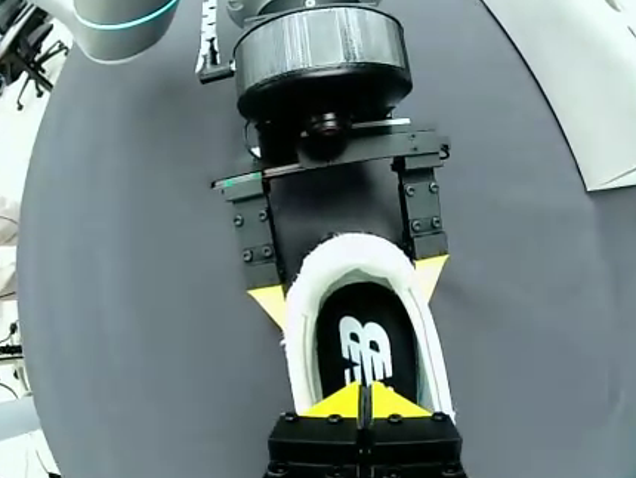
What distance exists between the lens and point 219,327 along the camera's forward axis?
0.224 m

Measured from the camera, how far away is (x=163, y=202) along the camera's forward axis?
0.252 meters

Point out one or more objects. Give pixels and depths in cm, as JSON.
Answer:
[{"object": "black insole", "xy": [363, 344], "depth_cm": 17.3}]

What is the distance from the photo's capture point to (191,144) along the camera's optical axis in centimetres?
26.2

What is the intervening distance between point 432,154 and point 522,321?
0.157m

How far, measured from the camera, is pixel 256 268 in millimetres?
169

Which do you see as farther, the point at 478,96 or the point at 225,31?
the point at 225,31

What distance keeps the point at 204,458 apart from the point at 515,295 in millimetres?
292

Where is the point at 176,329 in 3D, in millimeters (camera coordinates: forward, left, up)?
(227, 117, -69)

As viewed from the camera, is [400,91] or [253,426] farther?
[253,426]

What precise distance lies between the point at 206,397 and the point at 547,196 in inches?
13.33

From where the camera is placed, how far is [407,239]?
17.6 centimetres

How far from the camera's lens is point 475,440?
184 millimetres

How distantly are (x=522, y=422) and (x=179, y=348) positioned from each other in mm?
291

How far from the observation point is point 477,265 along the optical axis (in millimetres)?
215

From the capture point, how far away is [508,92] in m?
0.247

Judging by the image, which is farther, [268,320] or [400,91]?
[268,320]

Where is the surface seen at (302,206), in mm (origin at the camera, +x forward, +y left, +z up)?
(237, 12, 25)
